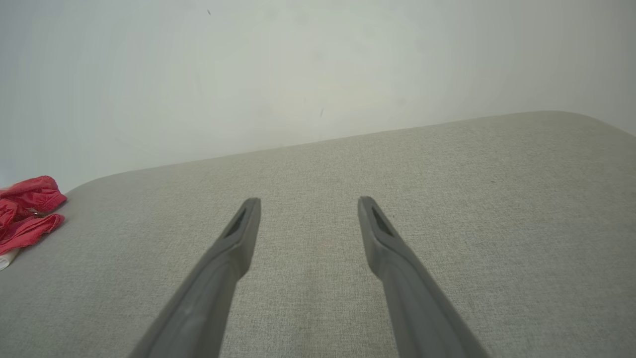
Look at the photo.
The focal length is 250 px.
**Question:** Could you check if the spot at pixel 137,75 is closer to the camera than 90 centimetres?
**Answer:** Yes

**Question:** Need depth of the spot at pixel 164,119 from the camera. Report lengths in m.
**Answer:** 0.603 metres

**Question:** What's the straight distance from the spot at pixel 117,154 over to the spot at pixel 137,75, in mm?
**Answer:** 262 millimetres

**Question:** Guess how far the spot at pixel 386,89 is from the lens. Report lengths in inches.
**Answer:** 20.2 inches

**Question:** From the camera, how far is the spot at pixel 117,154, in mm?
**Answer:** 677 millimetres

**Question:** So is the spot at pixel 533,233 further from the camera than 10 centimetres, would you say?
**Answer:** Yes

